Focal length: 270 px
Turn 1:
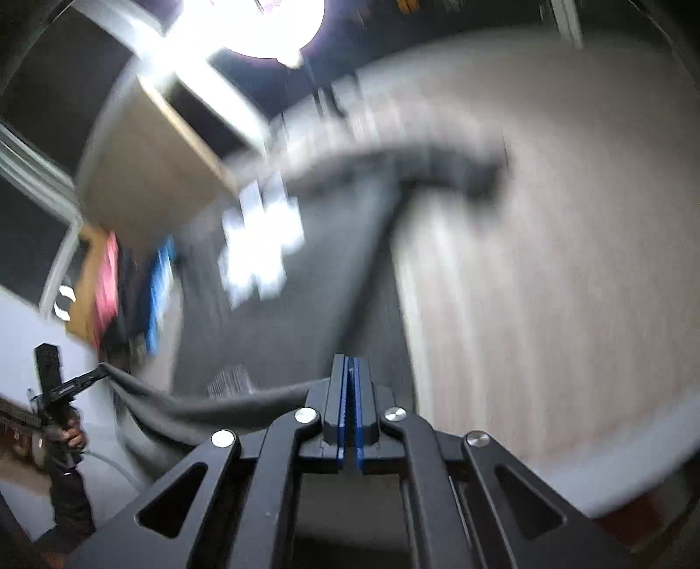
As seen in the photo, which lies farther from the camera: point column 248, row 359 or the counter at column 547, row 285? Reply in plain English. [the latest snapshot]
That's point column 248, row 359.

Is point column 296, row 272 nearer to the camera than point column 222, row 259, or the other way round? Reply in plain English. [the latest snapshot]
I'd say point column 296, row 272.

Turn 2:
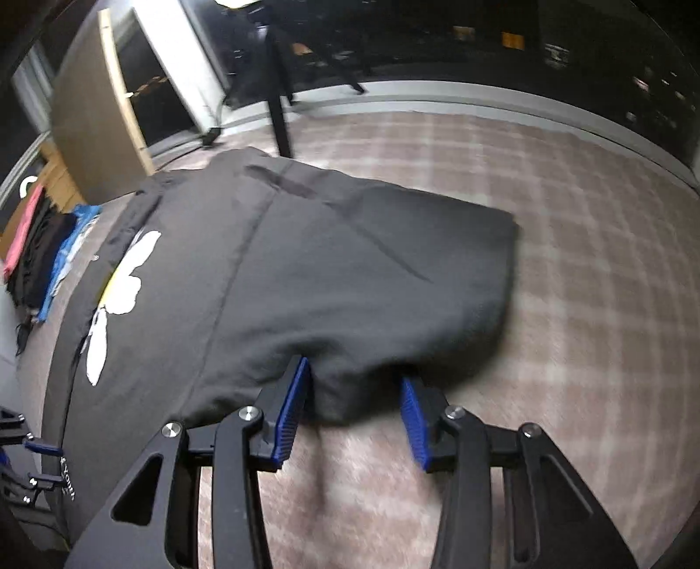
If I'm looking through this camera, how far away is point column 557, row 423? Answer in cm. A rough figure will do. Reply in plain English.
The depth is 10 cm.

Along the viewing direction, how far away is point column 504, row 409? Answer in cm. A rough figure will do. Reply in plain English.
Close to 11 cm.

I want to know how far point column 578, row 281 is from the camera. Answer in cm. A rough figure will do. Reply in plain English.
Estimated at 13 cm.

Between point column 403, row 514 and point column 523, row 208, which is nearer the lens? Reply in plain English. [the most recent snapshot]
Point column 403, row 514.

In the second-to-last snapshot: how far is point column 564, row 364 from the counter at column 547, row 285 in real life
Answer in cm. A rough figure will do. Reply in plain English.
Estimated: 7 cm.

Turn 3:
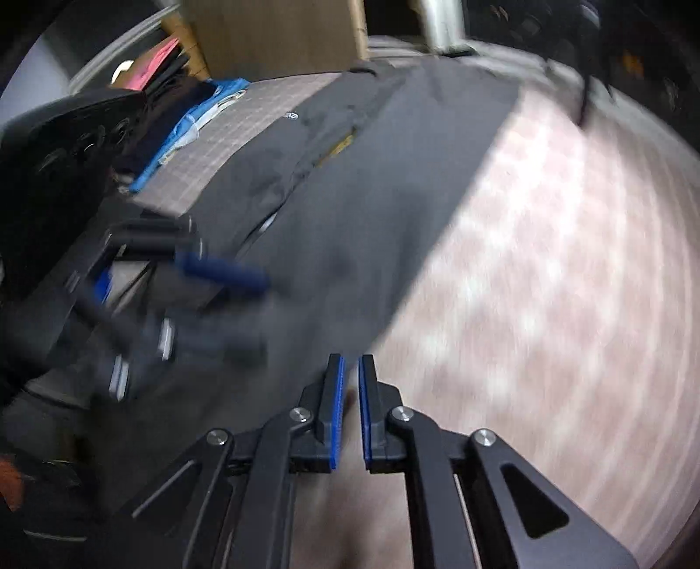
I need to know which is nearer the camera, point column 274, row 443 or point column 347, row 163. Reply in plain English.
Point column 274, row 443, it seems.

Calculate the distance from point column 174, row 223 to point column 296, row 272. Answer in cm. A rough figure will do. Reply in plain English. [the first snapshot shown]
55 cm

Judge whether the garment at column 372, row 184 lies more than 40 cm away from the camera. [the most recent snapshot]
No

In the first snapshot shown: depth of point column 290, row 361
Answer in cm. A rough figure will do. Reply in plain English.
Its depth is about 29 cm.

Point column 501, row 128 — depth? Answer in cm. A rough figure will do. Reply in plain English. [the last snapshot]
Around 18 cm.

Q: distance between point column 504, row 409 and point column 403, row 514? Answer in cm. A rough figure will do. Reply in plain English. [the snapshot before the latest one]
The distance is about 7 cm.

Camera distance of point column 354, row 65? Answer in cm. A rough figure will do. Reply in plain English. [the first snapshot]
Somewhere near 47 cm.

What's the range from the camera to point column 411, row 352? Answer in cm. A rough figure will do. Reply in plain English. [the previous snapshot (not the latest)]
I'd estimate 11 cm.

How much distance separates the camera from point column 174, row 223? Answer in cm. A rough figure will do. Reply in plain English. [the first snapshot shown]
It's about 64 cm away.

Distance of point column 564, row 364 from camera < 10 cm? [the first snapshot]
No

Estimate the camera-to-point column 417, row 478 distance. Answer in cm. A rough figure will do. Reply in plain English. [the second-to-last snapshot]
Estimated at 11 cm.

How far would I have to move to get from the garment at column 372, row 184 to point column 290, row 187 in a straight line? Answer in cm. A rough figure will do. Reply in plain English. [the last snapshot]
Around 6 cm.

